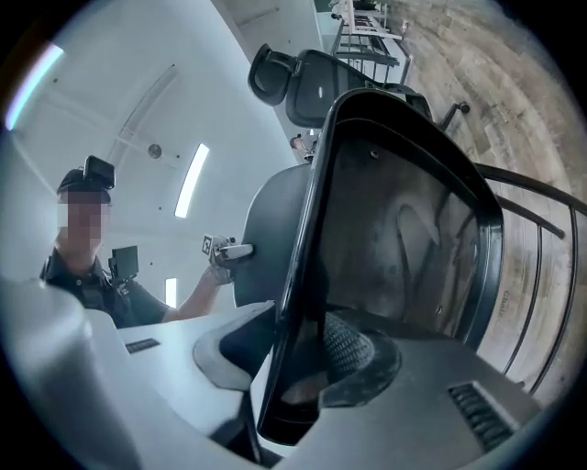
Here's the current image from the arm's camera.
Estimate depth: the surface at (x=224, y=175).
The camera is separated from the surface at (x=224, y=175) by 3.06 metres.
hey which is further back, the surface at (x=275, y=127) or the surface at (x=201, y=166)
Comparing the surface at (x=201, y=166) and the surface at (x=275, y=127), the more distant object is the surface at (x=275, y=127).
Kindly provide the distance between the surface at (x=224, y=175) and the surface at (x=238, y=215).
In the real scene, the surface at (x=224, y=175) and the surface at (x=238, y=215) are separated by 1.26 metres, point to point.
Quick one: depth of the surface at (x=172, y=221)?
Relative to the camera, the surface at (x=172, y=221) sits at a depth of 2.15 metres.
